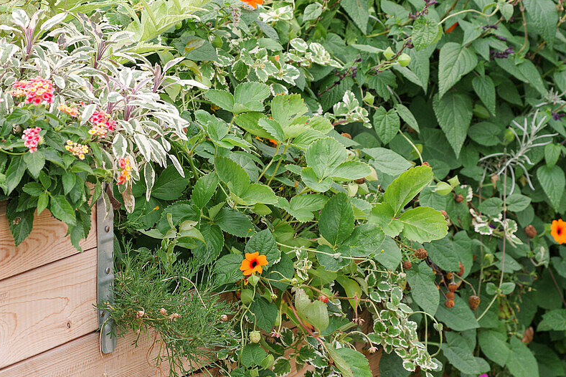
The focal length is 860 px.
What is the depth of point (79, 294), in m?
1.01
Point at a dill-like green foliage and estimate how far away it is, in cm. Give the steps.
Location: (172, 312)
Opposite edges: (120, 266), (217, 351)
Size in the image = sqrt((217 - 120)**2 + (351 - 266)**2) = 129 px
Real size ~ 15.5 cm
Distance from the camera = focal length * real size / size in the image = 860 * 15.5 / 129 = 103.3 cm
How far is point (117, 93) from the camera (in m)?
0.97
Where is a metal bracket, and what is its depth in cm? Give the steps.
Location: (105, 272)
Opposite edges: (105, 193), (107, 352)
Size in the image = sqrt((107 - 105)**2 + (352 - 193)**2) = 159 px
Real size ~ 19.0 cm
Distance from the camera = focal length * real size / size in the image = 860 * 19.0 / 159 = 102.8 cm
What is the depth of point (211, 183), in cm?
110.2
